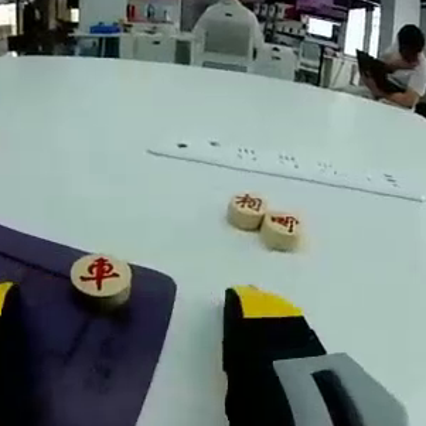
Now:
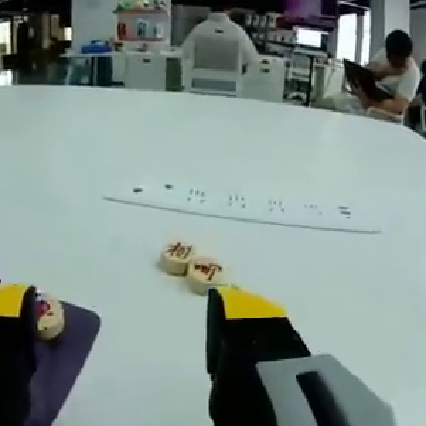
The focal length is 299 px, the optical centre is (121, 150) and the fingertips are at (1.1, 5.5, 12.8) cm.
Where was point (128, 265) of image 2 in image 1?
[192, 219]
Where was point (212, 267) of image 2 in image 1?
[289, 220]
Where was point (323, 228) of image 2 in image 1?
[374, 192]
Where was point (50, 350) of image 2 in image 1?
[111, 319]
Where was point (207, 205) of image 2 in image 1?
[260, 163]
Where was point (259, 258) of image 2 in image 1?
[326, 215]
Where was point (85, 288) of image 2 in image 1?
[148, 245]
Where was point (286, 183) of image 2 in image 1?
[330, 149]
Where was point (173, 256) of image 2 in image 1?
[244, 208]
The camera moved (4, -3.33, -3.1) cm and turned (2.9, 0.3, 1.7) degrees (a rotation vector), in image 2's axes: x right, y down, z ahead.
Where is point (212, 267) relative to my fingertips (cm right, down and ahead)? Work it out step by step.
In image 1: (289, 220)
Lens distortion: too large to triangulate
Depth by eye ≈ 18.7 cm
Right of the camera ≈ 6.3 cm
Down from the camera ≈ 8.0 cm
Offset = (right, down, depth) − fingertips = (6.3, 8.0, 18.7) − (1.1, 5.5, 12.8) = (5.2, 2.5, 5.9) cm
If I closed now, would that point be between the fingertips? no
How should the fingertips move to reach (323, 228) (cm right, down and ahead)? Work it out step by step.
In image 1: (374, 192)
Lens distortion: too large to triangulate
Depth by eye ≈ 23.0 cm
Right of the camera ≈ 19.3 cm
Down from the camera ≈ 7.4 cm
Offset = (right, down, depth) − fingertips = (19.3, 7.4, 23.0) − (1.1, 5.5, 12.8) = (18.2, 1.9, 10.2) cm
If I closed now, would that point be between the fingertips? no
